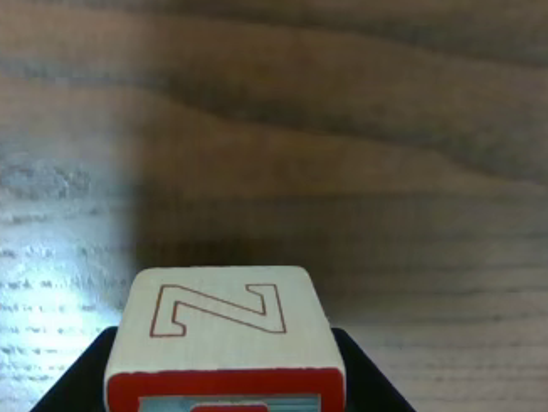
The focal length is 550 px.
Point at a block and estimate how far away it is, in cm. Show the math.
Location: (226, 365)
Opposite edges: (106, 366), (343, 366)
Size in pixels = 343 - 106 = 237 px
Physical size ≈ 2.9 cm
Depth = focal length · physical size / size in pixels = 550 · 2.9 / 237 = 6.7 cm
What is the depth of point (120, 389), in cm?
6.6
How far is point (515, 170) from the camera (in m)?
0.099
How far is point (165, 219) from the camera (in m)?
0.101
